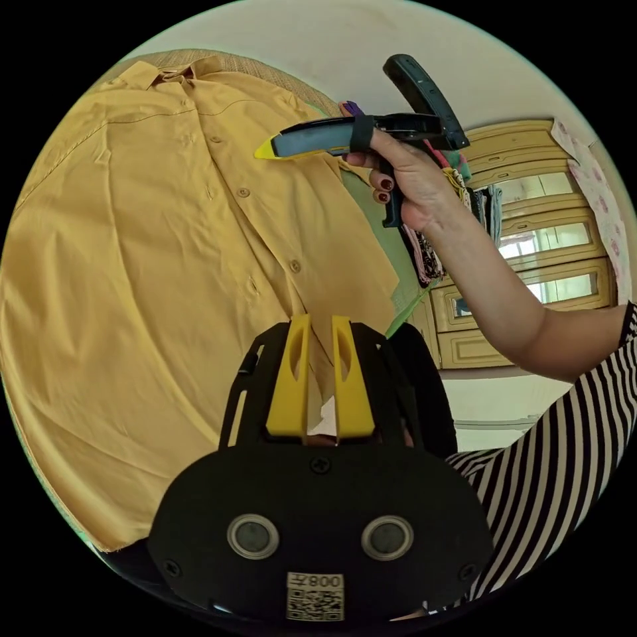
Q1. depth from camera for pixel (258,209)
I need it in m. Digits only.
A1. 0.202

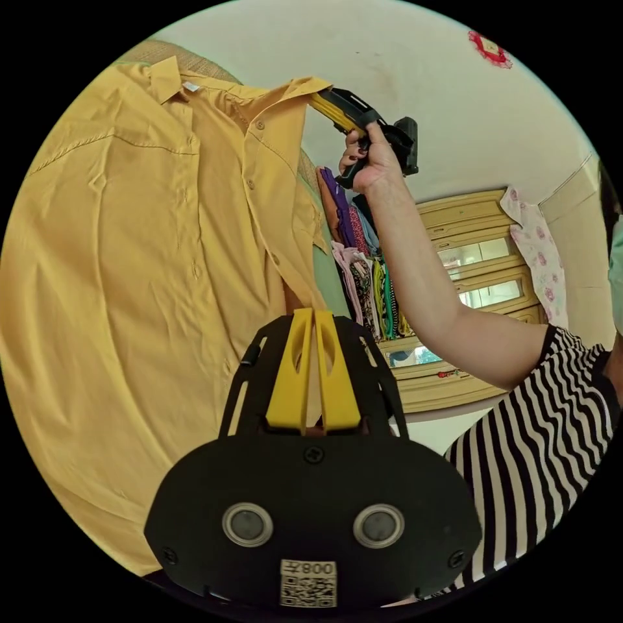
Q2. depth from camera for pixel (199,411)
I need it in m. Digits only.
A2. 0.155

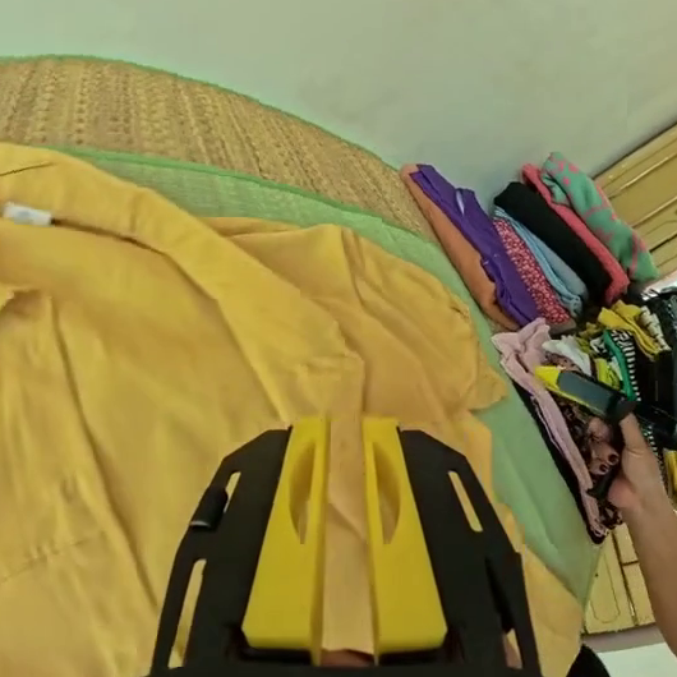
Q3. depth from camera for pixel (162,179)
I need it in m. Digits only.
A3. 0.334

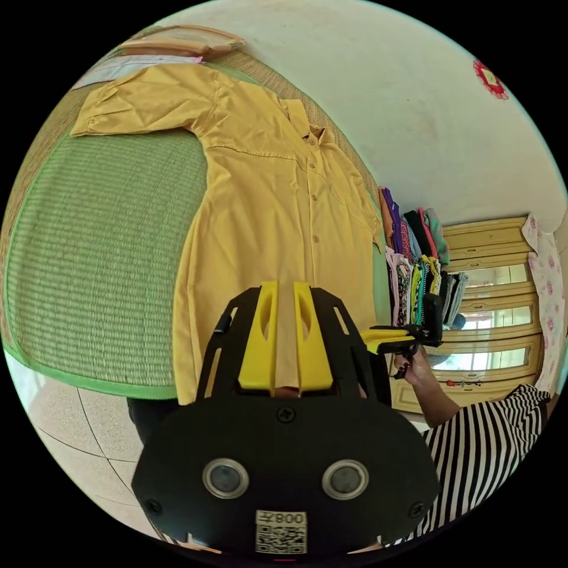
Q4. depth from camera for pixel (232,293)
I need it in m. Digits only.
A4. 0.206

